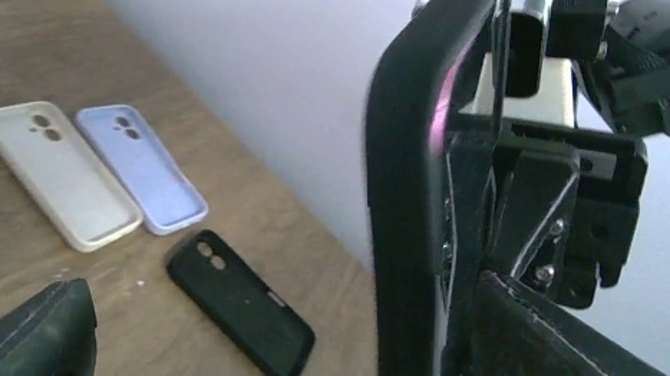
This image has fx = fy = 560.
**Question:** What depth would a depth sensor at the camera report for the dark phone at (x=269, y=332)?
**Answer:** 509 mm

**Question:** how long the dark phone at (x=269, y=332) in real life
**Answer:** 154 mm

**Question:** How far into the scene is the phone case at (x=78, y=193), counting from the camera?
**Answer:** 483 mm

